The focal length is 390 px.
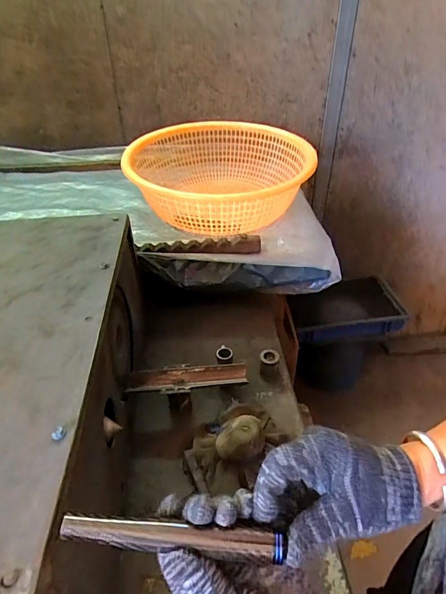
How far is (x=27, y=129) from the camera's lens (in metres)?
1.062

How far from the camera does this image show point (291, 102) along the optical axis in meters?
1.065

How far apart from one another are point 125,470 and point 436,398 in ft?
4.474

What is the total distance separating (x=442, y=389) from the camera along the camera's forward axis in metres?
1.491

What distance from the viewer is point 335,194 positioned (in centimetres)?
129.2

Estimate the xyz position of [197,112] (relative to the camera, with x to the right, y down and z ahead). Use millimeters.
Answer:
(-72, -527, 1109)

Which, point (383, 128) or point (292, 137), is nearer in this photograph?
point (292, 137)

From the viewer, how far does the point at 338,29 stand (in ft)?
3.478

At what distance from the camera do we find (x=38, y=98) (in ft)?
3.357

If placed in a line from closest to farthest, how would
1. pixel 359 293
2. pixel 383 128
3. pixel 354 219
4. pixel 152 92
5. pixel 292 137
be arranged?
pixel 292 137
pixel 152 92
pixel 383 128
pixel 354 219
pixel 359 293

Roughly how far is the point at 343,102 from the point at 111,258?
0.907 metres

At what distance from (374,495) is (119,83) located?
110.0 centimetres

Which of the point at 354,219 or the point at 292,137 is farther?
the point at 354,219

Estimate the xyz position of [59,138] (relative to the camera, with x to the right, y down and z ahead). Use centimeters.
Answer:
(-46.8, -45.6, 111.1)

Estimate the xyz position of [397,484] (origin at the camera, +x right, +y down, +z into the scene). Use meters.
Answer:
(0.129, 0.139, 0.287)

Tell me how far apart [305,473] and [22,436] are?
24.4cm

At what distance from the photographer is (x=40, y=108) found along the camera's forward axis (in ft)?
3.433

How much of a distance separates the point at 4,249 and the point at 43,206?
368mm

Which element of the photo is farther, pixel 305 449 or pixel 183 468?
pixel 183 468

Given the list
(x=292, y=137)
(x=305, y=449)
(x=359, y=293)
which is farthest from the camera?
(x=359, y=293)

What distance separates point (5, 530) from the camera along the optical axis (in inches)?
10.95

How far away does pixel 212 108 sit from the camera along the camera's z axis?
1.099 meters

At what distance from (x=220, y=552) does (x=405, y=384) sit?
143.6 centimetres
